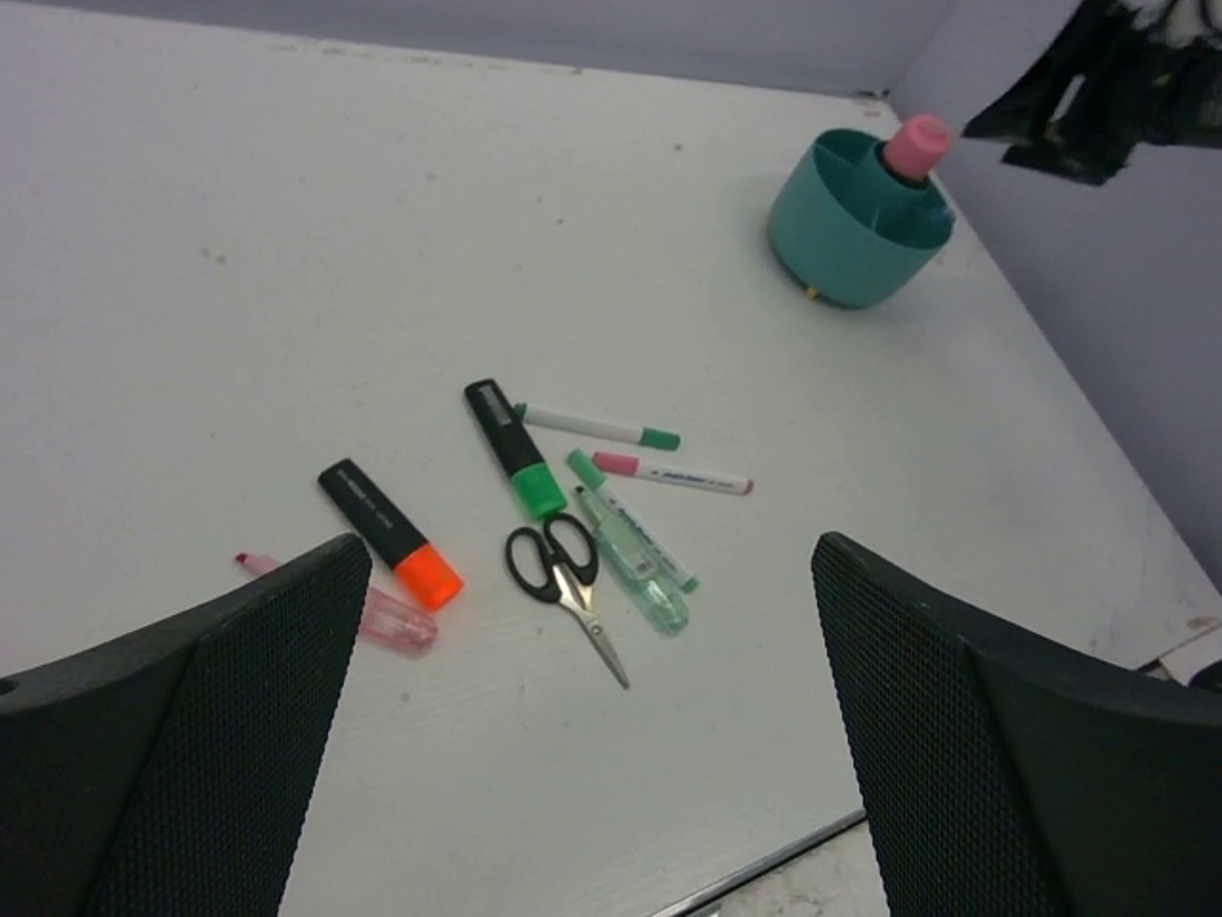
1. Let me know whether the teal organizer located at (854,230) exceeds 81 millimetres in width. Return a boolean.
true
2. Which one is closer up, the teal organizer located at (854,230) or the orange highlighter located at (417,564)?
It's the orange highlighter.
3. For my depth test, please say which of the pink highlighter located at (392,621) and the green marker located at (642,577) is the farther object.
The green marker.
